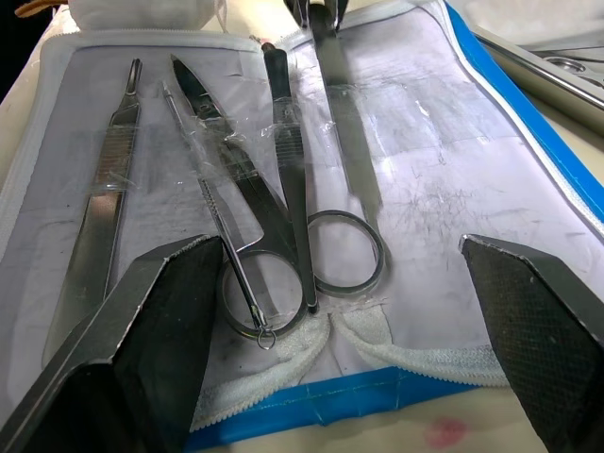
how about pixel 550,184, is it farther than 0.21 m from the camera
no
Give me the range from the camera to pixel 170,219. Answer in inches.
4.2 in
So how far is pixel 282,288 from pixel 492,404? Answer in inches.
2.2 in
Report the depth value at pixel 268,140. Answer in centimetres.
12.8 cm
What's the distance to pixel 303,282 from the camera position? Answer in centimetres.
9.4 cm
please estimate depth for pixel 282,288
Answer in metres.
0.097 m
